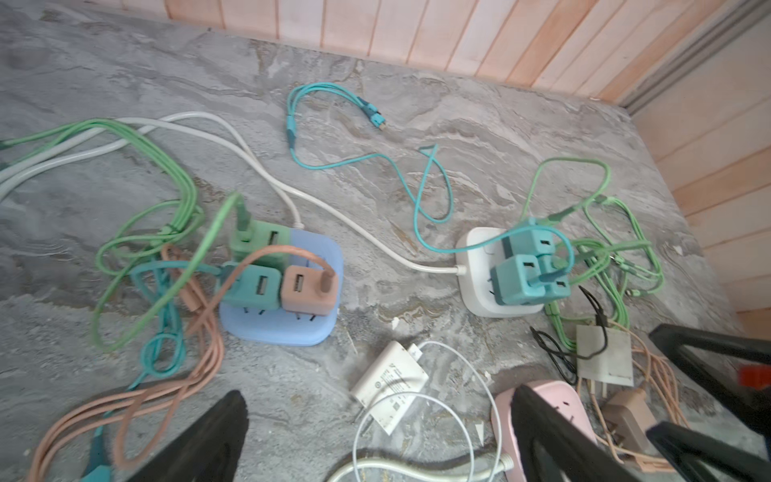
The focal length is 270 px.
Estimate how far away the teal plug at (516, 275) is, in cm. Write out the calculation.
Actual span ≈ 4.6 cm
Edges: (513, 255), (521, 304)
Apparent span = √((521 − 513)² + (304 − 255)²) = 50 px
Distance = focal length × actual span / apparent span = 270 × 4.6 / 50 = 24.8 cm
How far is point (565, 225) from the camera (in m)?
0.416
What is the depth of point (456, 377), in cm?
28.6
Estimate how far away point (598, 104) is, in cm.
57.3
